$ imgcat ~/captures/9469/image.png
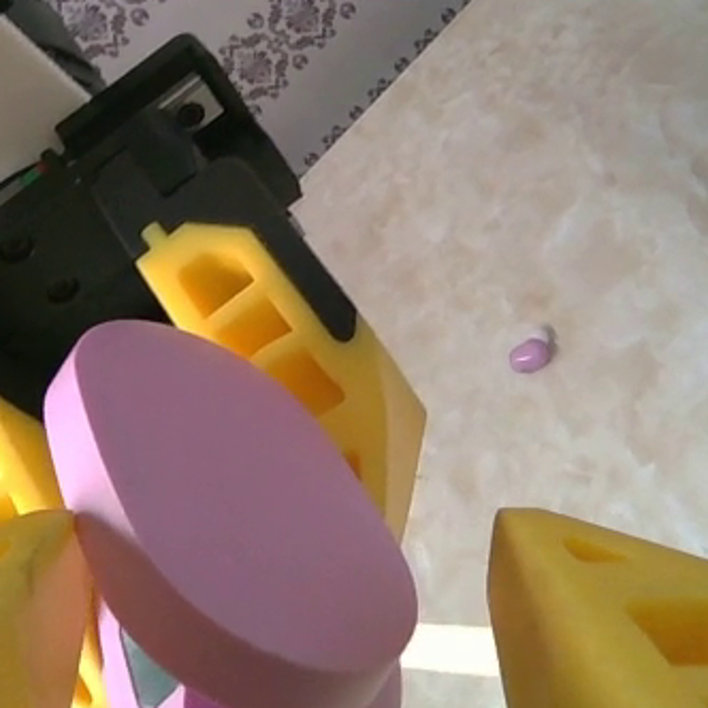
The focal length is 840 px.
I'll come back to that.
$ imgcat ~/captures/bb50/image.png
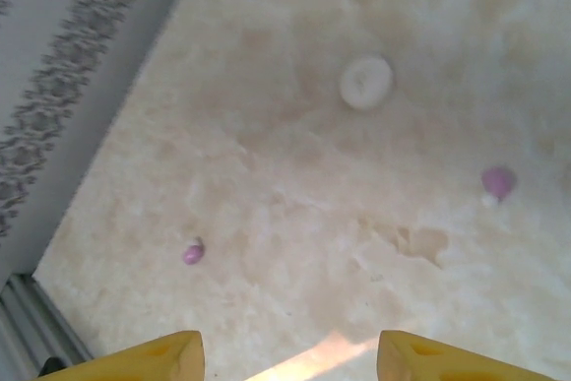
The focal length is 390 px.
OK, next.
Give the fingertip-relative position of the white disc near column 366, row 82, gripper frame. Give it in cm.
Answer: 7.0 centimeters to the right, 1.9 centimeters up and 28.9 centimeters forward
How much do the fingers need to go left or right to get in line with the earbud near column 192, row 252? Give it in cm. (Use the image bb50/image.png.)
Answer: 10.1 centimeters to the left
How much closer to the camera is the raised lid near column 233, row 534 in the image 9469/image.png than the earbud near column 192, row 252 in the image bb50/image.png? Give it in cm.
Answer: 31.9 centimeters
